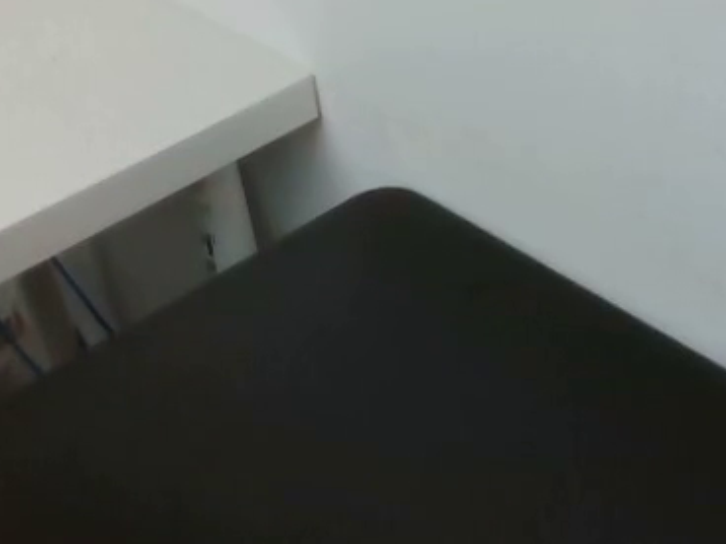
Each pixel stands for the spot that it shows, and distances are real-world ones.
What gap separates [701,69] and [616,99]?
59 mm

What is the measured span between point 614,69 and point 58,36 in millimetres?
462

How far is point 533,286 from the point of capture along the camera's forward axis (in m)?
0.645

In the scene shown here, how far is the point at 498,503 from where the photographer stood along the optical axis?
1.750 ft

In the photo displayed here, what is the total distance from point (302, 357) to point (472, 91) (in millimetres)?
169

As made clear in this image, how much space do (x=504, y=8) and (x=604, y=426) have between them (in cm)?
20.9

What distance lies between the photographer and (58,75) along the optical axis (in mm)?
810

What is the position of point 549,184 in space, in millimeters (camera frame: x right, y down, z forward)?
(99, -47, 629)

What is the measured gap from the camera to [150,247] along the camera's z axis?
35.04 inches

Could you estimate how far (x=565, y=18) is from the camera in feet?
1.803

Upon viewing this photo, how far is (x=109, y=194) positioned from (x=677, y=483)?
1.213 ft

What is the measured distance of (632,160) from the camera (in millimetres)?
568

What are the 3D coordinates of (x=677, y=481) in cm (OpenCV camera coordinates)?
(14.1, 9.4, 53.1)

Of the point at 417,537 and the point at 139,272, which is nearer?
the point at 417,537

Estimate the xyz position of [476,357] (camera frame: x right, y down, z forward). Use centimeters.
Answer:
(5.8, 4.4, 60.9)

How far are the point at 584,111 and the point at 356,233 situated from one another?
7.02 inches

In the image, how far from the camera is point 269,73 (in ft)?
2.558

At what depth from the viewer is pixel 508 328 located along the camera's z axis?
0.623 m

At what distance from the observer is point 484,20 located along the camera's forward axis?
0.597 meters

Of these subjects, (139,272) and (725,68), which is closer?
(725,68)

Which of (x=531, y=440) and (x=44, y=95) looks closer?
(x=531, y=440)
